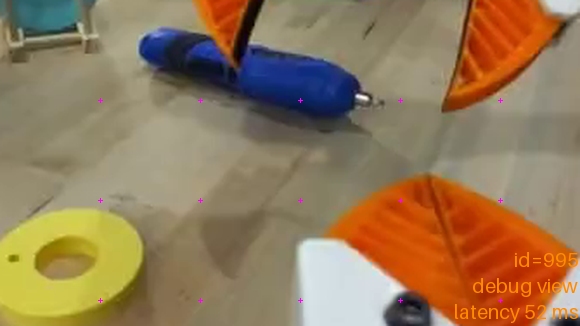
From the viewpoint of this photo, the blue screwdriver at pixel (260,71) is 52.5 cm away.
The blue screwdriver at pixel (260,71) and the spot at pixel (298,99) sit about 4.0 cm from each other.
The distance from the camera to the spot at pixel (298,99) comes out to 51.8 cm.
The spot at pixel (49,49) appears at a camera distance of 61.1 cm.
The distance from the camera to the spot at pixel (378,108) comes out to 55.6 cm.
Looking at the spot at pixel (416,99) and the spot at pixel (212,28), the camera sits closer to the spot at pixel (212,28).
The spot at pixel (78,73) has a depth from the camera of 57.6 cm.
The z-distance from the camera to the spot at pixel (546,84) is 60.8 cm.
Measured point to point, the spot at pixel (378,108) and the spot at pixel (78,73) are 27.5 cm apart.
